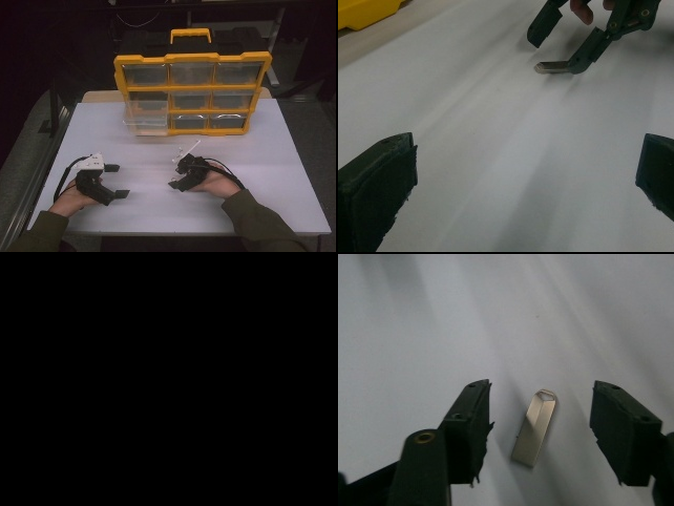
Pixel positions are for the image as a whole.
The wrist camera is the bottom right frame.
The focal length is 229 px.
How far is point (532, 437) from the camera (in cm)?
11.4
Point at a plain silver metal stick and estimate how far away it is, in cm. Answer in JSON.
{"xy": [534, 428], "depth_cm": 11.6}
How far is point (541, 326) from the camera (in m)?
0.140
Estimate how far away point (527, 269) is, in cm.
15.7
